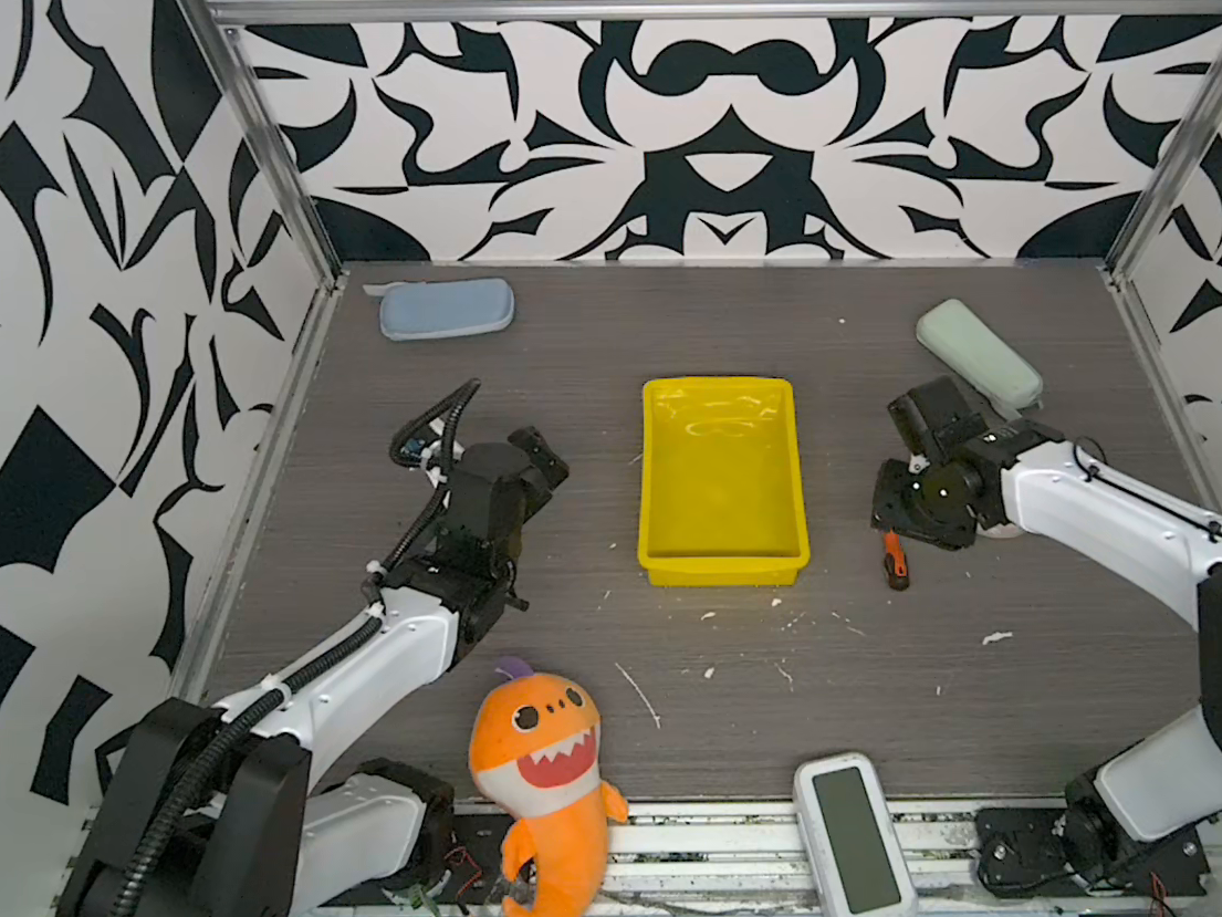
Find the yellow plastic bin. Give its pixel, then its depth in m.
(722, 501), 0.993 m
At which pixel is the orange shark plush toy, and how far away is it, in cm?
(535, 744), 73.3 cm
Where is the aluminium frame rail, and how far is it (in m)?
(218, 2), 0.939 m
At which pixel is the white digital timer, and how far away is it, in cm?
(867, 885), 70.0 cm
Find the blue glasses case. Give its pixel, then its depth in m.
(445, 308), 1.146 m
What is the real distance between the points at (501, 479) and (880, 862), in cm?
45.9
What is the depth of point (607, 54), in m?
1.03
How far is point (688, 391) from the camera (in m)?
1.03
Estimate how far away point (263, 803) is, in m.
0.42
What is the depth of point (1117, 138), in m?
1.13
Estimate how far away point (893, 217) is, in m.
1.22
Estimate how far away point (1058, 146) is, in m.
1.12
